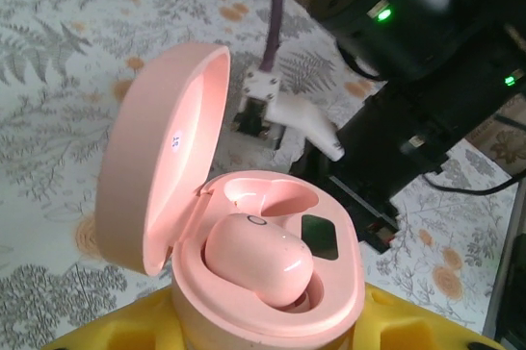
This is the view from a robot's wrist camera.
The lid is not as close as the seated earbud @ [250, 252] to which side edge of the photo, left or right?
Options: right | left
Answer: right
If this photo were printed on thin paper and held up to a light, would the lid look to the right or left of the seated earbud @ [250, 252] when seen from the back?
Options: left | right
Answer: right
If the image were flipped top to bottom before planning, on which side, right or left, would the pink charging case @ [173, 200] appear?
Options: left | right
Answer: left
